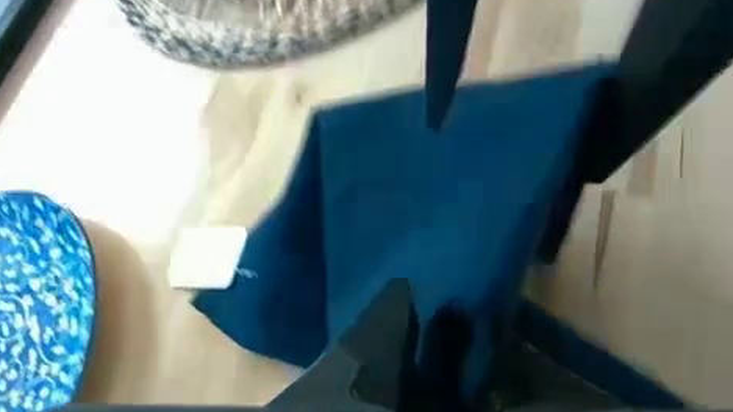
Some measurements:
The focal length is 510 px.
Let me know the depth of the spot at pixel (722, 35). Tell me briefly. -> 9.5 cm.
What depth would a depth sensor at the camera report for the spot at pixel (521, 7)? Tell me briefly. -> Somewhere near 29.7 cm.
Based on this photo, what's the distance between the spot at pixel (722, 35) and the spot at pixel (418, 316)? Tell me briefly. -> Looks like 7.7 cm.
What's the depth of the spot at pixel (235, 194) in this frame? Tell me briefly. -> Somewhere near 30.3 cm.
